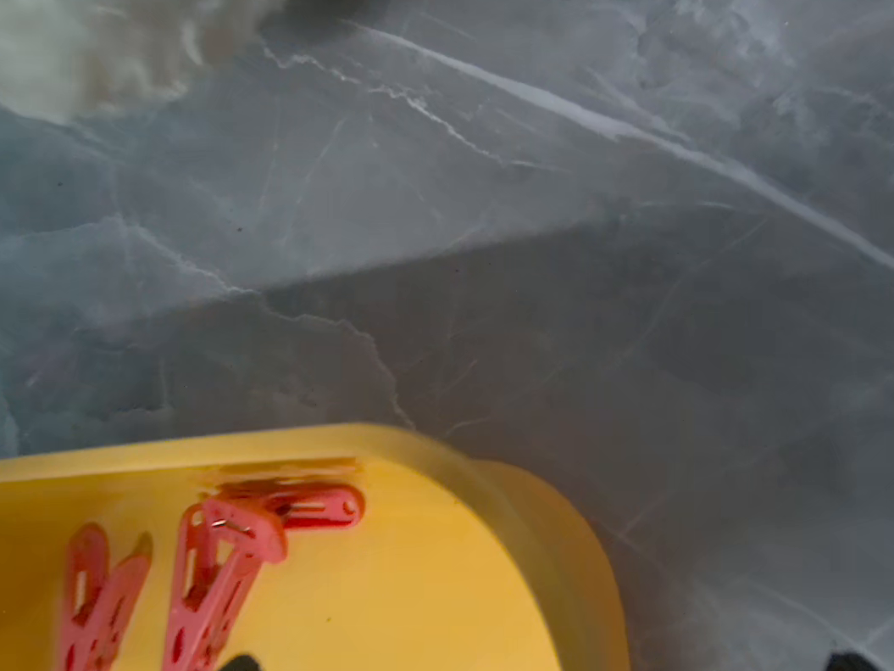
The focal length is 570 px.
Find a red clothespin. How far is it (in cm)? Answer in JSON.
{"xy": [100, 602], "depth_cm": 20.7}
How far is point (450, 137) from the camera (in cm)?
18.7
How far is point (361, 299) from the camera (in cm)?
19.3
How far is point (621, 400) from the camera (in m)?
0.158
